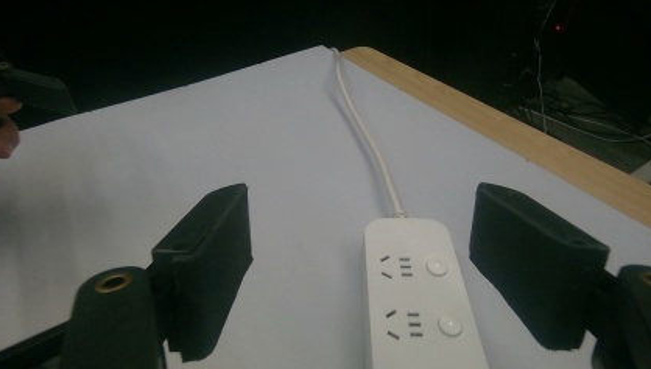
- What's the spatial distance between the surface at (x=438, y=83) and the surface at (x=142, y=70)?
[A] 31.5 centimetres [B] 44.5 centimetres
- B
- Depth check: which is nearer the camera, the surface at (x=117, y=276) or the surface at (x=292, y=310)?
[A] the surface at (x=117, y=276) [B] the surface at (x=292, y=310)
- A
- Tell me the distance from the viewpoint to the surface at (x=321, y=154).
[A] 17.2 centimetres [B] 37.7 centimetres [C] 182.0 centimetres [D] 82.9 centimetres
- B
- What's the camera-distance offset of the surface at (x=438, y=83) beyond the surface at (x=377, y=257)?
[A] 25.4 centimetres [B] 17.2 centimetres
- A
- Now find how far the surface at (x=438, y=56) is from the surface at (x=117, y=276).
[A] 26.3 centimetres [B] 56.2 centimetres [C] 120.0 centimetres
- C
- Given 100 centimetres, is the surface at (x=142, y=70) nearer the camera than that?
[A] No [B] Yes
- B
